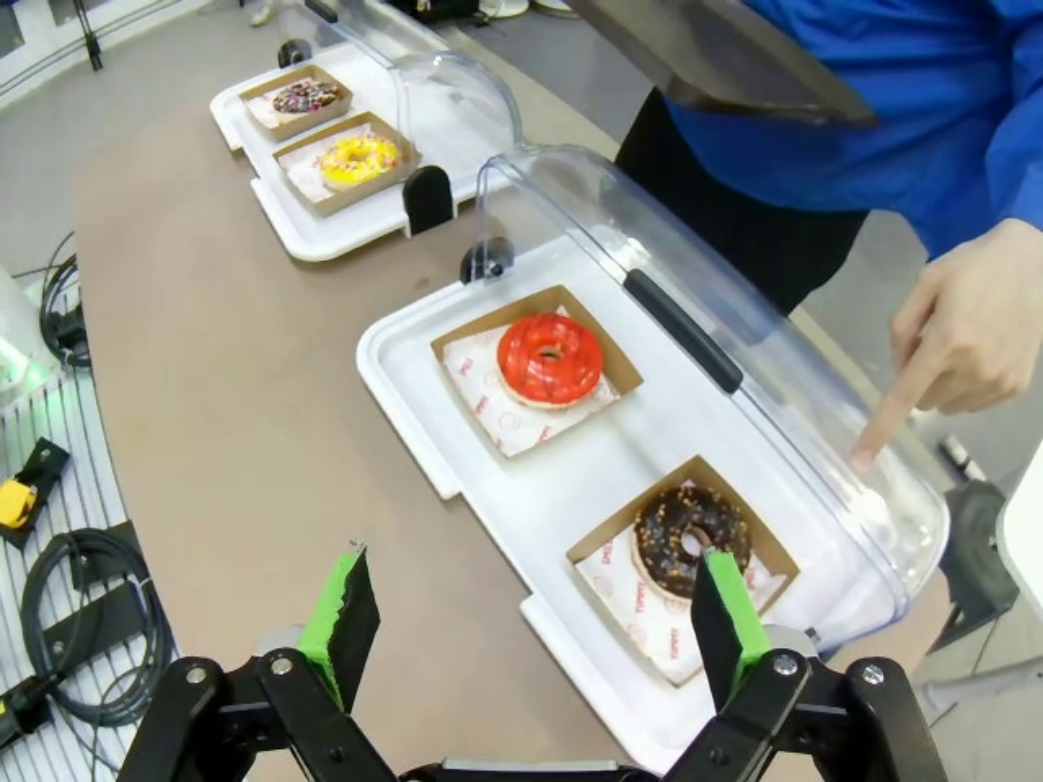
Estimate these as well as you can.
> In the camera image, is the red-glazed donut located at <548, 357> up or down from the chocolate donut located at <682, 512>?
Up.
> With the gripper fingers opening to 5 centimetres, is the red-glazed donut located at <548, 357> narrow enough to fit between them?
No.
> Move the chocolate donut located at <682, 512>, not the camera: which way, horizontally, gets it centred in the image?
Left.
